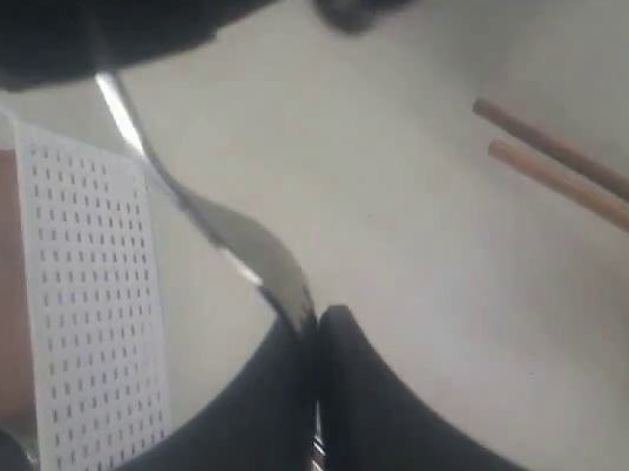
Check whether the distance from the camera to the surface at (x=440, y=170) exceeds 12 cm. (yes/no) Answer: yes
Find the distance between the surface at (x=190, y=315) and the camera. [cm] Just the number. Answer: 32.4
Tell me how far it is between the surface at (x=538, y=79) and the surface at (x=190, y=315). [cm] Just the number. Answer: 21.5
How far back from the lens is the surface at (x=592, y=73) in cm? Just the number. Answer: 24.4
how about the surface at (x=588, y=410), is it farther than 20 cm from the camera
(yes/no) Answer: yes
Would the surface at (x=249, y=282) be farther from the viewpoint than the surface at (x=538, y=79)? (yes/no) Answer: yes
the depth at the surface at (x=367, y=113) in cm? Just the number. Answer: 28.6
